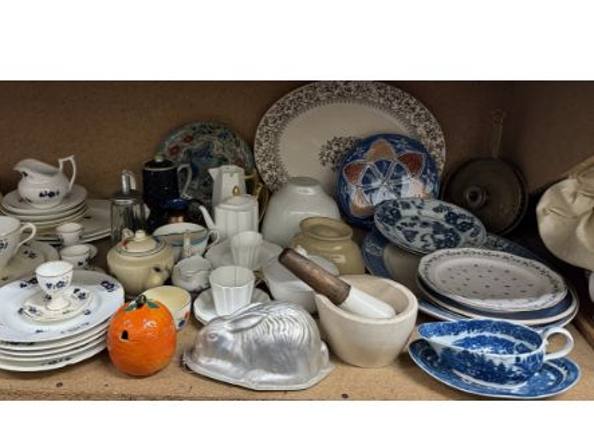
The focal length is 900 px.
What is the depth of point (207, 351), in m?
1.294
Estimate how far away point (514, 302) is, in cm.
135.4
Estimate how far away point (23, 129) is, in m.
1.717
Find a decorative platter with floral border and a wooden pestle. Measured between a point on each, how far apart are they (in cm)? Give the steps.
Decorative platter with floral border: at (337, 128), depth ~ 168.3 cm
Wooden pestle: at (334, 287), depth ~ 128.3 cm
Offset in the image plane ~ 28.2 cm
Depth offset = 168.3 - 128.3 = 40.0 cm
Total distance = sqrt(offset in the image plane**2 + depth offset**2) = sqrt(28.2**2 + 40.0**2) = 48.9 cm
